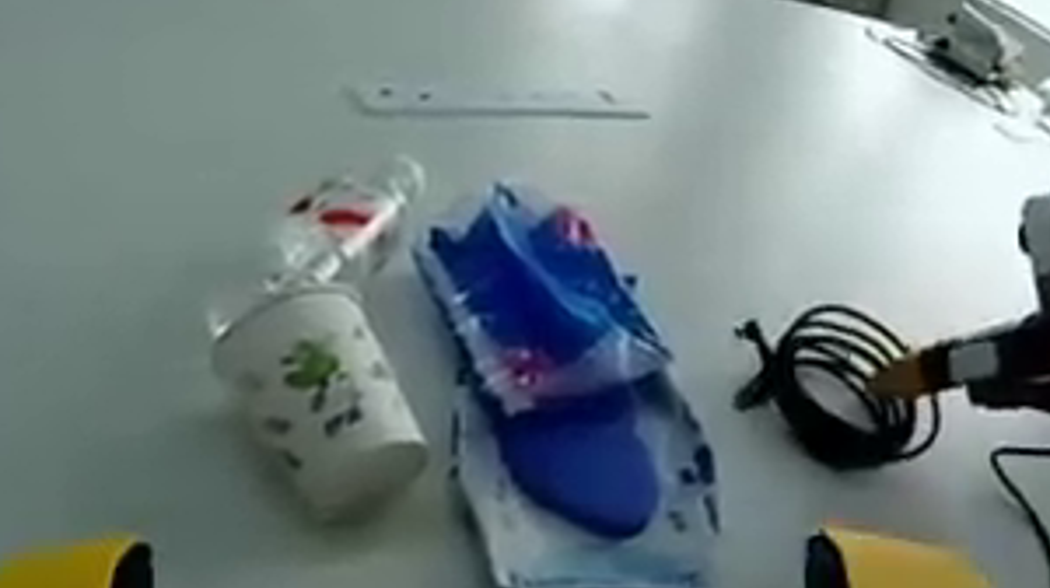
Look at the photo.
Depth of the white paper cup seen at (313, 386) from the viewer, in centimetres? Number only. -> 27.3
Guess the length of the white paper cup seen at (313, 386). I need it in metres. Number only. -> 0.090
